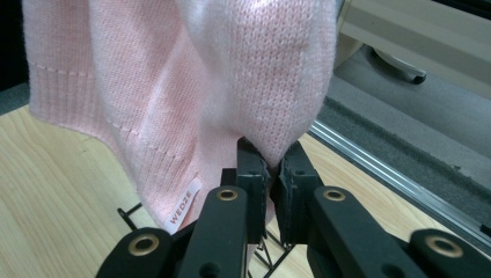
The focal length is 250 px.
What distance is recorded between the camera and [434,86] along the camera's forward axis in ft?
5.074

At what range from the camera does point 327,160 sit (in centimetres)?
43.0

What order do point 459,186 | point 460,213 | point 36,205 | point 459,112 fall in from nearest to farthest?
1. point 36,205
2. point 460,213
3. point 459,186
4. point 459,112

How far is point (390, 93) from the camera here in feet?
4.830

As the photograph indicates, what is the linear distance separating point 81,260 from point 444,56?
4.395 feet

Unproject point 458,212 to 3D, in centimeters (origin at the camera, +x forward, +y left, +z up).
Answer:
(103.5, -88.2, -30.6)

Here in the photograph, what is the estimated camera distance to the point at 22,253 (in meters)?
0.309

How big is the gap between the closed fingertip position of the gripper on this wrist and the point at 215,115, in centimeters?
2.8

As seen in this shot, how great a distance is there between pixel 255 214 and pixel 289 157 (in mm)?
24

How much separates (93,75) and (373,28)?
4.252 ft

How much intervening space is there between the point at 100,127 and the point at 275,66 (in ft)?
0.487

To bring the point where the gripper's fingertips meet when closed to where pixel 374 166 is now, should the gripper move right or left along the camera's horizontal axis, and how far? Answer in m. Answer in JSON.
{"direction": "right", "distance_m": 0.585}

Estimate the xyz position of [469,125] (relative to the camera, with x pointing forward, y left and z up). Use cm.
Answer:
(135.0, -121.4, 7.1)

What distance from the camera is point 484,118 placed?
4.568 feet

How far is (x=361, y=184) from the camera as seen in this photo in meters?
0.404

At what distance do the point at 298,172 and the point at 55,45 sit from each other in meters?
0.150

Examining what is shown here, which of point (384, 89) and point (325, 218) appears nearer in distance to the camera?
point (325, 218)

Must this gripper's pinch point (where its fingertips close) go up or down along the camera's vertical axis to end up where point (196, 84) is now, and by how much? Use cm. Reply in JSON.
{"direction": "up", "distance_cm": 3.6}

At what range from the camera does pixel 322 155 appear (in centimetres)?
43.5

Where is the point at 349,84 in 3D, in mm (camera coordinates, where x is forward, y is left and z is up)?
(1499, -621, 320)

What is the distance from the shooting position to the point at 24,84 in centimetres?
124.6

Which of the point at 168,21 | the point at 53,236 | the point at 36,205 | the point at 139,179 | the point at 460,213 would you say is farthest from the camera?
the point at 460,213

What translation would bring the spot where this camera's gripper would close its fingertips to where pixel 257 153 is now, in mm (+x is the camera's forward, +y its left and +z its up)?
(-21, 4, 1)

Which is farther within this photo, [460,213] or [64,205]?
[460,213]

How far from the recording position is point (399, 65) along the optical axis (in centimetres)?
153.0

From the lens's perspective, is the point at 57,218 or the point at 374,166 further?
the point at 374,166

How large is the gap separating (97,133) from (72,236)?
232 mm
